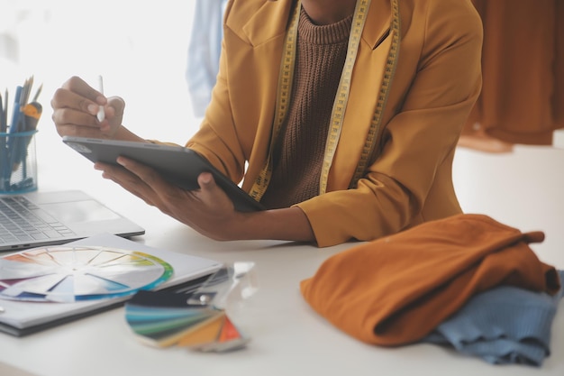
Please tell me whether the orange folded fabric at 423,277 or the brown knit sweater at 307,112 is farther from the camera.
the brown knit sweater
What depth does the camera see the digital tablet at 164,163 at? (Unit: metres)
The camera is 1.336 metres from the digital tablet at 164,163.
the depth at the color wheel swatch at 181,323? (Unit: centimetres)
110.7 centimetres from the camera.
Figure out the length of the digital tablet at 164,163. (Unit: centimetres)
That's around 24.2 centimetres.
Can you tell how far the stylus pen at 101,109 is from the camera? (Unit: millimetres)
1534 millimetres.
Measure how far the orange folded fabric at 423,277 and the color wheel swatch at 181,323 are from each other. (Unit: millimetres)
About 235 millimetres, straight-line.
